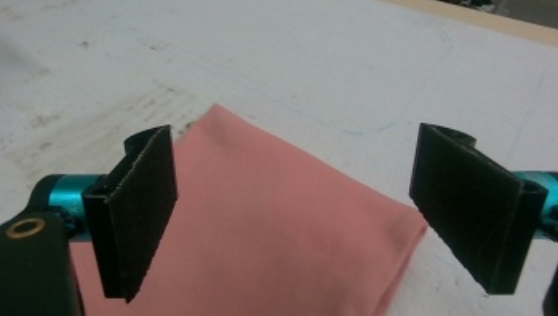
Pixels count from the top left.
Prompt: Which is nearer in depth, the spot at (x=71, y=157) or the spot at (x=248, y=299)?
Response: the spot at (x=248, y=299)

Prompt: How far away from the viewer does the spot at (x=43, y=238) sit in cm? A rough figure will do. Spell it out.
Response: six centimetres

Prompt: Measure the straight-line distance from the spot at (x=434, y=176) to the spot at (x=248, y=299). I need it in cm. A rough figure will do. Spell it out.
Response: eleven centimetres

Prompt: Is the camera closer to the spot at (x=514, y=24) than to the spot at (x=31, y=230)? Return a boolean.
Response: false

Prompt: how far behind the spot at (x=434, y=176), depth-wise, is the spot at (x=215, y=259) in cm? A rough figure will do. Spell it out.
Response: eight centimetres

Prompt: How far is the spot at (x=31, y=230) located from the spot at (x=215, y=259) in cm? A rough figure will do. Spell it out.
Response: twelve centimetres

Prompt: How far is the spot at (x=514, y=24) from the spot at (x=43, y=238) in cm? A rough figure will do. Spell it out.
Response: forty-four centimetres

